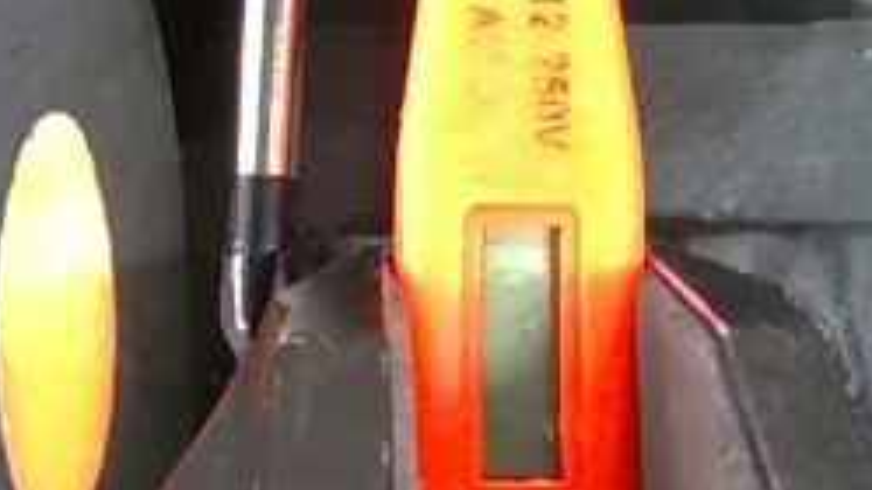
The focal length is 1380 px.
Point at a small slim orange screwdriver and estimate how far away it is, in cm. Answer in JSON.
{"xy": [499, 47], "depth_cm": 9.3}
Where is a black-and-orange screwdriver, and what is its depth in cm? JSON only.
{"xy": [8, 323], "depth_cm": 10.0}
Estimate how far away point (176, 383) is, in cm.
10.3
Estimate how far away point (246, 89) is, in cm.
10.4
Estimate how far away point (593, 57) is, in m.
0.093
